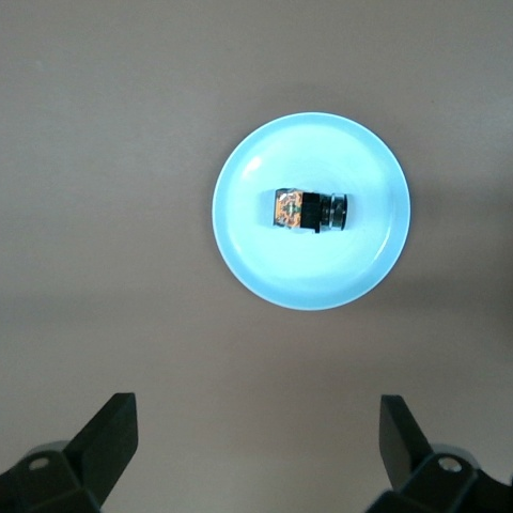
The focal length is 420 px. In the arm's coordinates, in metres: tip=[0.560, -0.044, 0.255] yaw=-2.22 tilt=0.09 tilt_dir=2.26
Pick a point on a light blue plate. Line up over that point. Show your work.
Light blue plate: pixel (300, 269)
Spot straight below the gripper: (279, 278)
Error right in the picture ≈ 0.022 m
Error up in the picture ≈ 0.008 m
Picture right, in the arm's axes = (cos(yaw), sin(yaw)) = (cos(-2.22), sin(-2.22)) = (-0.605, -0.797)
Picture up, in the arm's axes = (-sin(yaw), cos(yaw)) = (0.797, -0.605)
Move = error right · picture right + error up · picture up = 0.022 · (-0.605, -0.797) + 0.008 · (0.797, -0.605) = (-0.007, -0.022) m
Target = tip + move = (0.560, -0.044) + (-0.007, -0.022) = (0.553, -0.066) m
Length of the move = √((-0.007)² + (-0.022)²) = 0.023 m
Lined up already (within 0.02 m)? 0.023 ≥ 0.02, so no
